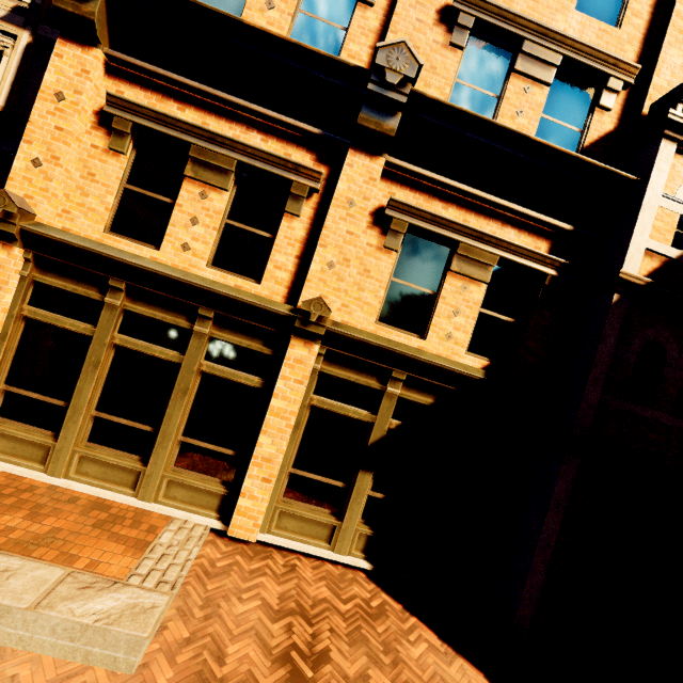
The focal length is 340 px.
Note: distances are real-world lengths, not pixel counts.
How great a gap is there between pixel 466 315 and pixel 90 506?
713 cm

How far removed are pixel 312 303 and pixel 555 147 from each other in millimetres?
4942

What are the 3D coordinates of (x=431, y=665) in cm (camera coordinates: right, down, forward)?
(122, 439, 463)

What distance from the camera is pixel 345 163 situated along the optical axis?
5.97m

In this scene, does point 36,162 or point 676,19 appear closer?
point 36,162

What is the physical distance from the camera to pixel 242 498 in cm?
577

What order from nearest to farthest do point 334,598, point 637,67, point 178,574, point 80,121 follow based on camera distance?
point 178,574 → point 334,598 → point 80,121 → point 637,67

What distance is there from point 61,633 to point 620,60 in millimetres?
11885

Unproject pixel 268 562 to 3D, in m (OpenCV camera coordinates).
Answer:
(-1.20, 3.63, 5.60)

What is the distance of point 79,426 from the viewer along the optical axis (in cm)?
570

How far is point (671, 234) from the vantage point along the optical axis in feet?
19.9

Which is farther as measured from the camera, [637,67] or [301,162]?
[637,67]

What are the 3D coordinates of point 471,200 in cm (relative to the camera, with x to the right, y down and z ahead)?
(244, -267, 644)

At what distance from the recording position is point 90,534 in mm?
4820

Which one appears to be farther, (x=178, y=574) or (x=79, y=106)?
(x=79, y=106)

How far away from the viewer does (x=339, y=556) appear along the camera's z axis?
6.04 m

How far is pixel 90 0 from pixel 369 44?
4492mm

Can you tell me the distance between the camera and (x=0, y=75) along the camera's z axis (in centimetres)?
942

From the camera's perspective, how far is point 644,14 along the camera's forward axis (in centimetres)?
674

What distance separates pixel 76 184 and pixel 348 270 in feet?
15.9

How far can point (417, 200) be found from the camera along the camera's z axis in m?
6.34

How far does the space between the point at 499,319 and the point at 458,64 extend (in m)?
4.85

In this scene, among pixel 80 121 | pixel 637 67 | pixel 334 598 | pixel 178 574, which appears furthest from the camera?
pixel 637 67
